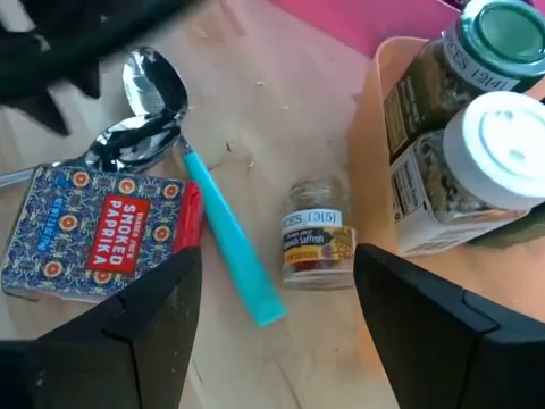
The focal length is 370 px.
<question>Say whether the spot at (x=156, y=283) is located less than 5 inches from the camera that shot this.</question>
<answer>yes</answer>
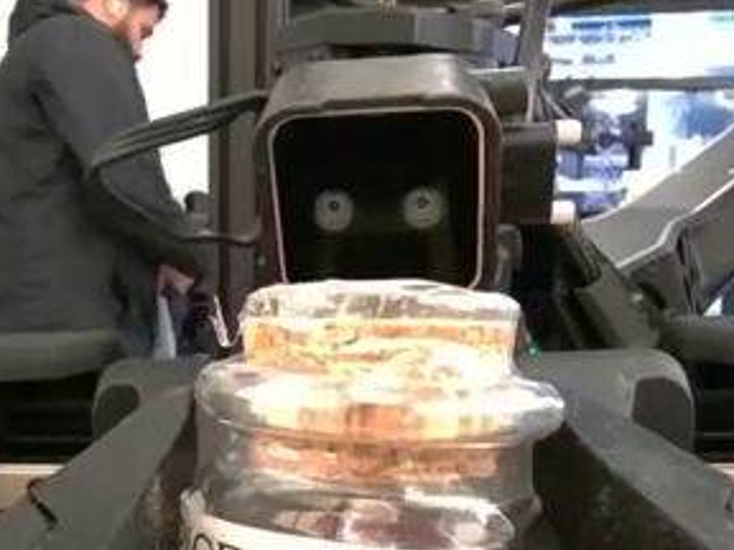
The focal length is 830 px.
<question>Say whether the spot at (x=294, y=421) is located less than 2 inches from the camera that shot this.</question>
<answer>no</answer>
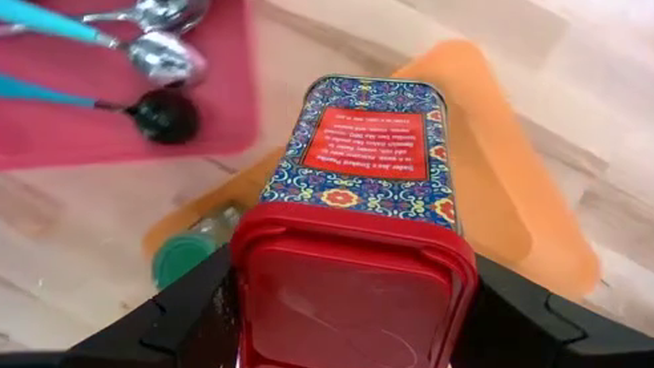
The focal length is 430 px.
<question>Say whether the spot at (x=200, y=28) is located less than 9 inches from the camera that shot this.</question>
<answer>no</answer>
